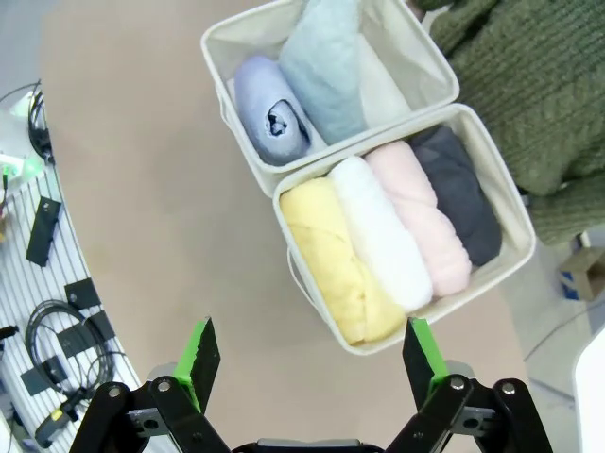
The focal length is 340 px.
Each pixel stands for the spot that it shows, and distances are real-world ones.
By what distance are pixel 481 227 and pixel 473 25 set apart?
330 mm

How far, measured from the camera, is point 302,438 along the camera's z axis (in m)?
0.479

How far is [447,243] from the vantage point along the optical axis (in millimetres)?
421

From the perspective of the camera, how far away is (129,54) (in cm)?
50.3

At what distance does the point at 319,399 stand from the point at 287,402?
0.158 ft

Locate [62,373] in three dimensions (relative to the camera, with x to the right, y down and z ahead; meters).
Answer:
(-0.546, 0.313, 0.586)

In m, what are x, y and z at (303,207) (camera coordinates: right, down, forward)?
(-0.003, -0.031, 0.393)

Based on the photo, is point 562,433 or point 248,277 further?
point 562,433

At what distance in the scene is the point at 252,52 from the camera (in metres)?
0.456

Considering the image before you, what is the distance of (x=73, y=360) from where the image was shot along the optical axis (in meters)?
0.593

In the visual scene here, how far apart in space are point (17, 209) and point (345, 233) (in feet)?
2.521

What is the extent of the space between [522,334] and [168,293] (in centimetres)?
167.9

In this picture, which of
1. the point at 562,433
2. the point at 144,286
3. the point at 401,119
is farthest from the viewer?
the point at 562,433

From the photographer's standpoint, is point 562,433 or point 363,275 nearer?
point 363,275

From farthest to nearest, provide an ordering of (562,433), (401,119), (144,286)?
1. (562,433)
2. (144,286)
3. (401,119)

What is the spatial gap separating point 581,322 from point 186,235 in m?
2.085

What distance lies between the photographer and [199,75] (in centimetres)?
50.7

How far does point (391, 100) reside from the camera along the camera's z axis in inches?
20.01

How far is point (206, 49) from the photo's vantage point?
36.8cm

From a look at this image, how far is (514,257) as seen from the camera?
0.397m

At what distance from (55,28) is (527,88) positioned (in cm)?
89.6

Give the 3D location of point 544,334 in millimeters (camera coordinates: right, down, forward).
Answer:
(1257, 535, 1461)

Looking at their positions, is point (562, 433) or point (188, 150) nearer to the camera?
point (188, 150)
